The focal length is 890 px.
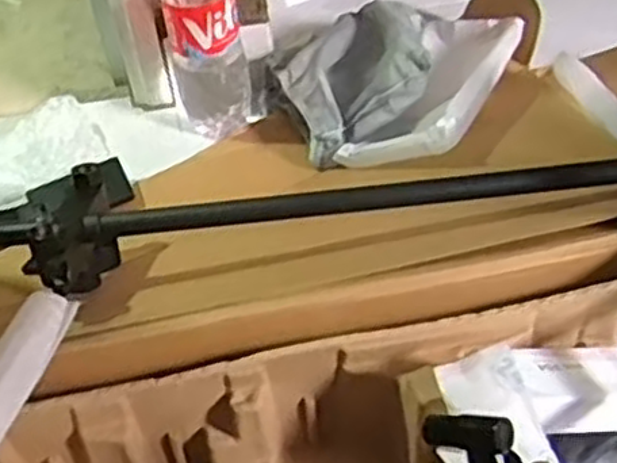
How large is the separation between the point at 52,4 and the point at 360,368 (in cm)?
92.7

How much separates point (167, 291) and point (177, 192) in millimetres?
238

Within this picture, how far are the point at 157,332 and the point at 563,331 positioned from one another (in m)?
0.347

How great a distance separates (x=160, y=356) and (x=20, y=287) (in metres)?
0.244

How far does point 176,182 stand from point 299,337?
1.205 feet

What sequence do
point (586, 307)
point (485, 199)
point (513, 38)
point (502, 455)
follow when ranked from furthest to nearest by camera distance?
point (513, 38) > point (485, 199) > point (586, 307) > point (502, 455)

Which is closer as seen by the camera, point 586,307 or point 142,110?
point 586,307

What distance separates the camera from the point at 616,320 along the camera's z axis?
790mm

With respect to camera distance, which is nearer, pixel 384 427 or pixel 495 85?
pixel 384 427

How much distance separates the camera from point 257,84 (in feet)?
3.707

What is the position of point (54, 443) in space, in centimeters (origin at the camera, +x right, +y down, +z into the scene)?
(-20.2, 16.9, 72.3)

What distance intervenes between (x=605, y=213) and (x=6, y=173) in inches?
26.82

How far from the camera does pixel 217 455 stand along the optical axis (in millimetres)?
750

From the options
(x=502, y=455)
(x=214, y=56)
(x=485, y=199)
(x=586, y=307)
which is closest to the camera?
(x=502, y=455)

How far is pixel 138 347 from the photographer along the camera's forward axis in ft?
2.394

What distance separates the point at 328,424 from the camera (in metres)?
0.782

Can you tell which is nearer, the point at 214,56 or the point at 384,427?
the point at 384,427

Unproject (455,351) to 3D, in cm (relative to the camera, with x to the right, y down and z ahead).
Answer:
(12.3, 10.0, 74.4)

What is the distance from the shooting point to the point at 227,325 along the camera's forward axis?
2.470 feet

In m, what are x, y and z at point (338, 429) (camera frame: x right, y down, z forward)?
(0.027, 0.172, 0.779)

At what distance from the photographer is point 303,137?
1077mm

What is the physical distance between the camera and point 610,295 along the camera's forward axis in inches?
29.67

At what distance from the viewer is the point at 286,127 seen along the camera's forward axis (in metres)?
1.102
